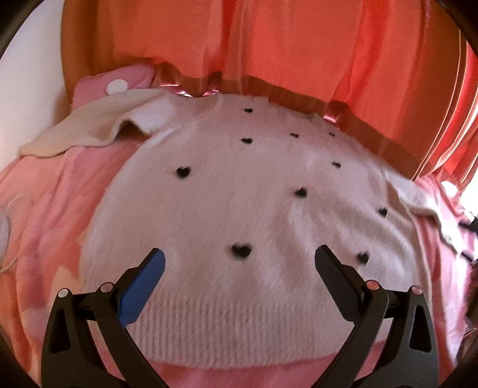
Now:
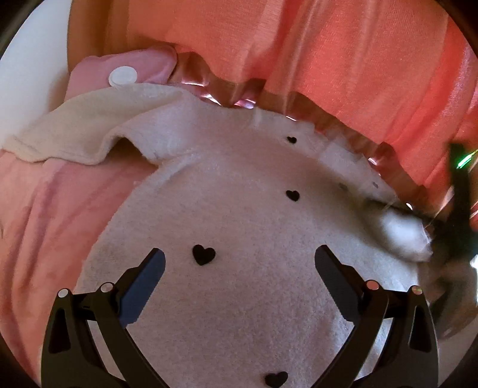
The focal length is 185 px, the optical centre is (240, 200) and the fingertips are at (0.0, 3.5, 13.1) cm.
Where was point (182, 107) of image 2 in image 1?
[162, 99]
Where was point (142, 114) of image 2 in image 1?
[137, 107]
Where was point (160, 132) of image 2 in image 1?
[150, 114]
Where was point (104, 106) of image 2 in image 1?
[106, 107]
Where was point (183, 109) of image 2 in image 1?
[163, 100]
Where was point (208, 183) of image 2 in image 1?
[188, 145]
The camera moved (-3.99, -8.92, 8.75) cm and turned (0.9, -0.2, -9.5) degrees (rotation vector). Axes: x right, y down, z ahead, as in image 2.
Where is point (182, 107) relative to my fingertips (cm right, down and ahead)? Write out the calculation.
Same point in image 1: (162, 99)
Lens distortion: too large to triangulate
Depth by eye ~ 20.3 cm
Right of the camera ~ -7.3 cm
Down from the camera ~ -11.8 cm
Offset = (right, down, depth) - fingertips = (-7.3, -11.8, 20.3) - (0.0, 3.5, 13.1) = (-7.3, -15.3, 7.2) cm
Would closing now pinch that exact spot? no
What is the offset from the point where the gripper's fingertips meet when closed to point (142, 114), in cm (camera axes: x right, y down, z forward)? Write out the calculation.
Same point in image 1: (137, 107)
Lens distortion: too large to triangulate
Depth by eye ~ 16.0 cm
Right of the camera ~ -10.3 cm
Down from the camera ~ -9.2 cm
Offset = (right, down, depth) - fingertips = (-10.3, -9.2, 16.0) - (0.0, 3.5, 13.1) = (-10.3, -12.7, 2.9) cm
Would closing now pinch that exact spot? no
